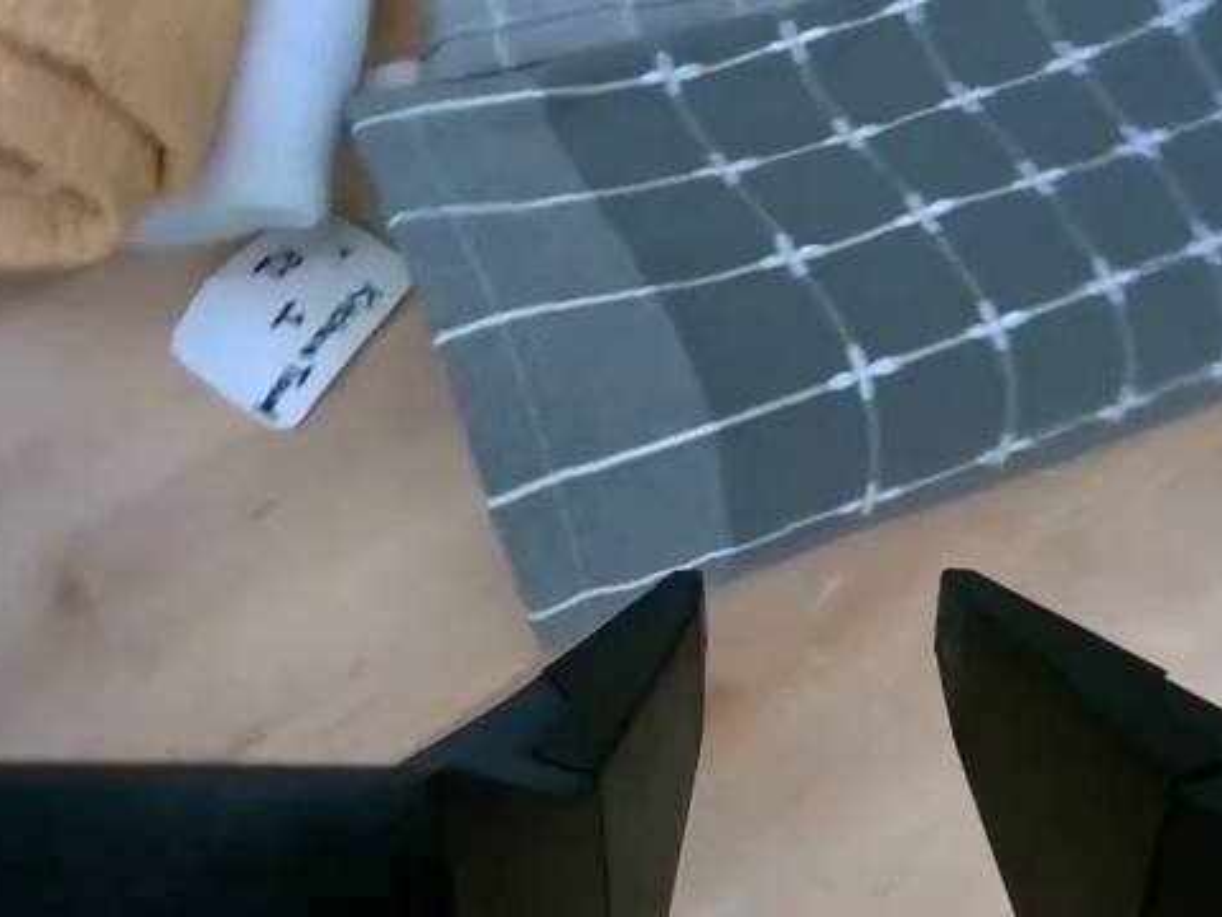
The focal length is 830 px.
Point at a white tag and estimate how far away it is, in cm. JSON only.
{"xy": [288, 309], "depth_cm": 19.6}
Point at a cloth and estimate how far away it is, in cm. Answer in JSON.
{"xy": [849, 250], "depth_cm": 18.8}
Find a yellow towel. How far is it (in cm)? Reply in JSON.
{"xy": [62, 90], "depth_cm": 13.6}
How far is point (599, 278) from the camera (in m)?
0.171
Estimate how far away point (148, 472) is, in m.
0.186
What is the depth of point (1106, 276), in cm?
20.4
